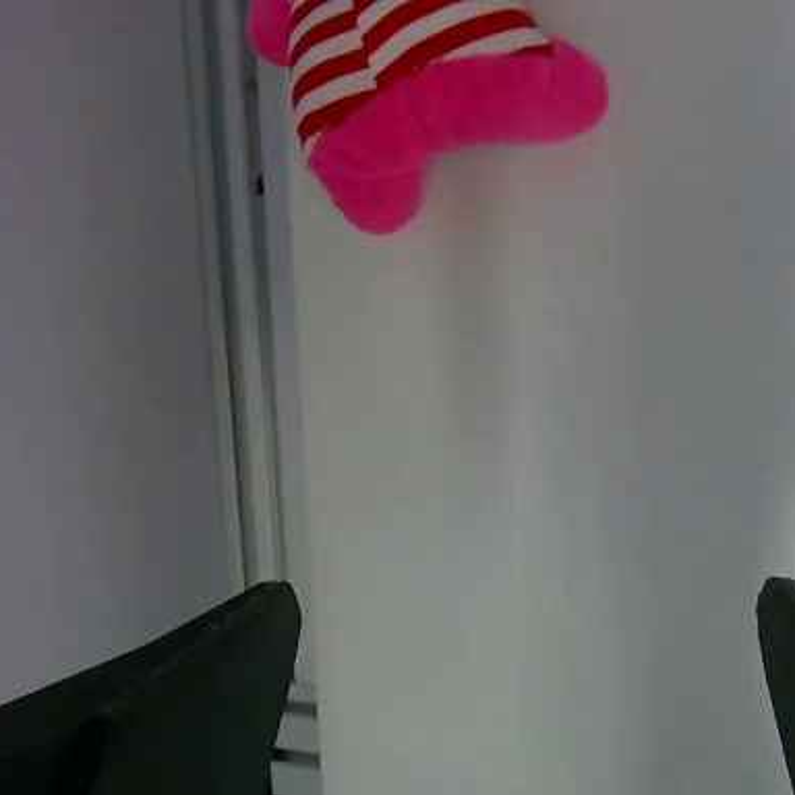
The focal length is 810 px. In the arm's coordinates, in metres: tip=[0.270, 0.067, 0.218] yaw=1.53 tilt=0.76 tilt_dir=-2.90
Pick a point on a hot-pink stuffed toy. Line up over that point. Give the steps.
Hot-pink stuffed toy: at (400, 81)
Where the gripper would land: (653, 477)
Error right in the image ~ -0.075 m
Error up in the image ~ 0.137 m
Image right, in the arm's axes = (cos(yaw), sin(yaw)) = (cos(1.53), sin(1.53)) = (0.041, 0.999)
Image up, in the arm's axes = (-sin(yaw), cos(yaw)) = (-0.999, 0.041)
Move = error right * image right + error up * image up = -0.075 * (0.041, 0.999) + 0.137 * (-0.999, 0.041) = (-0.140, -0.069) m
New position = tip + move = (0.270, 0.067) + (-0.140, -0.069) = (0.130, -0.002) m
Distance to move = sqrt((-0.140)**2 + (-0.069)**2) = 0.156 m
Lined up before the move (within 0.02 m)? 0.156 >= 0.02, so no
